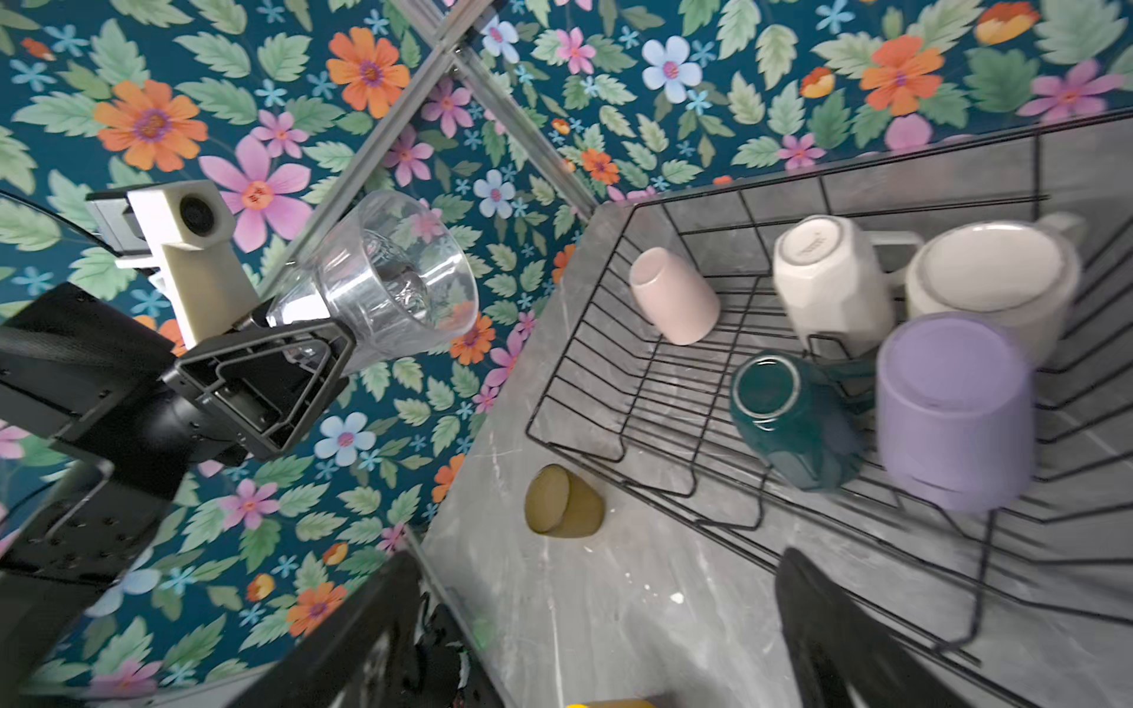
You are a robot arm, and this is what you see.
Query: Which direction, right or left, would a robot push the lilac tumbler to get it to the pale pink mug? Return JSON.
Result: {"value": "left"}
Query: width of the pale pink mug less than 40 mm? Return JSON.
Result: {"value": false}
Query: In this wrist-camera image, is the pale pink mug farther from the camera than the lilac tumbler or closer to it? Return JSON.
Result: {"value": "farther"}
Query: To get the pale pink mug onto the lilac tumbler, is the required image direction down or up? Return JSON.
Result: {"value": "down"}
